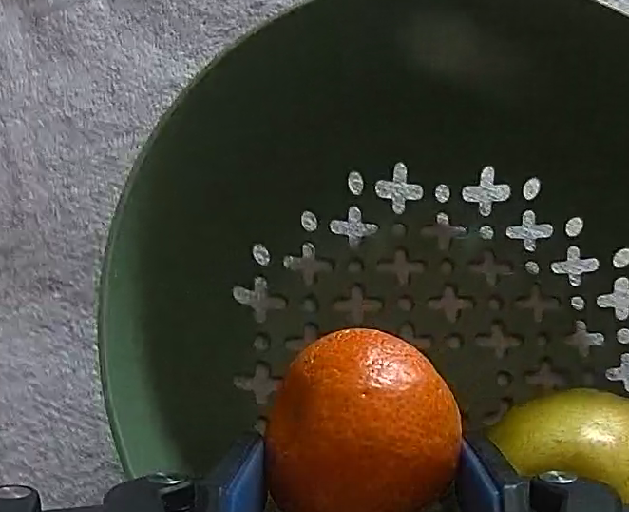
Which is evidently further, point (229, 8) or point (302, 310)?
point (229, 8)

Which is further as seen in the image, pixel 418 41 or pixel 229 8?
pixel 229 8

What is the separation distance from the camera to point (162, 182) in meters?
0.16

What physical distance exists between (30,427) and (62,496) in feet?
0.07

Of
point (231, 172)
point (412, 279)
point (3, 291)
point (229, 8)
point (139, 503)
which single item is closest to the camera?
point (139, 503)

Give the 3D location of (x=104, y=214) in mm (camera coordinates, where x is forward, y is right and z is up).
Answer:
(224, -68, 14)

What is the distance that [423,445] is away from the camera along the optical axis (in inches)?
5.12

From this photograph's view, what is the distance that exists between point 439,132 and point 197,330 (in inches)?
3.99

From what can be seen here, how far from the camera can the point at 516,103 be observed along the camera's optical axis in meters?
0.21

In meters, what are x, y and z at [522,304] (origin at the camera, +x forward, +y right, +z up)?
(0.238, 0.072, -0.016)

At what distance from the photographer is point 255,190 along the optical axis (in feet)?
0.67

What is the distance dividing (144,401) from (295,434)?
0.110 ft

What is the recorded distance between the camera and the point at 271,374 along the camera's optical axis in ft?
0.71

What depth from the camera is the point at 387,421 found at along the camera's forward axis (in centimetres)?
13.0

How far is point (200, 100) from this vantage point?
0.16 metres

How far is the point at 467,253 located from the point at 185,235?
0.355 ft

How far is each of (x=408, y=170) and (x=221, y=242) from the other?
7.6 centimetres

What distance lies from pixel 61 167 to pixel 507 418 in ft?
0.53

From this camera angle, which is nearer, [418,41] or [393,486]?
[393,486]

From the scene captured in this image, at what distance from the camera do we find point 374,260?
0.775 feet

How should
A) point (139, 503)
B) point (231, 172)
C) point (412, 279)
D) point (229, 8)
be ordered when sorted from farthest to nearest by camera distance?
1. point (229, 8)
2. point (412, 279)
3. point (231, 172)
4. point (139, 503)

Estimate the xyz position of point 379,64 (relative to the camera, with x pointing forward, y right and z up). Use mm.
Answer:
(198, 18, 55)

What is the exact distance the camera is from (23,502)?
0.303 ft
